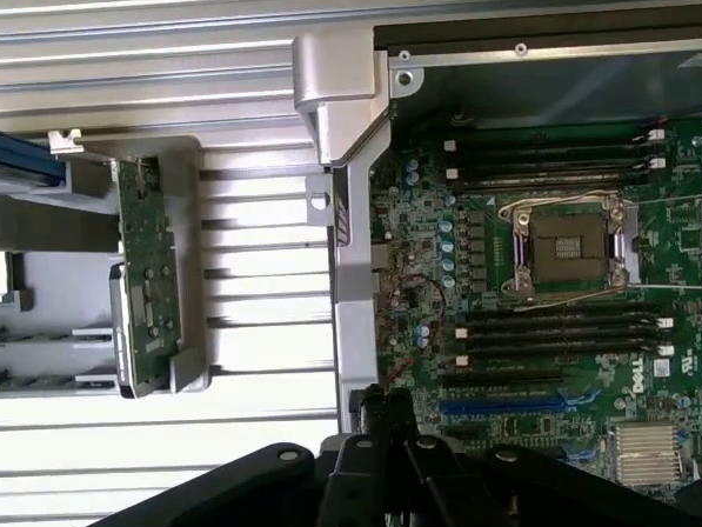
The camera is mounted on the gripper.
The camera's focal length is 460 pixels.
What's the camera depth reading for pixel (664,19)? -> 19.8 centimetres.
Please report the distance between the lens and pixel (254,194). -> 37.4 centimetres.
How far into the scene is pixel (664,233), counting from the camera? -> 34.5 centimetres.
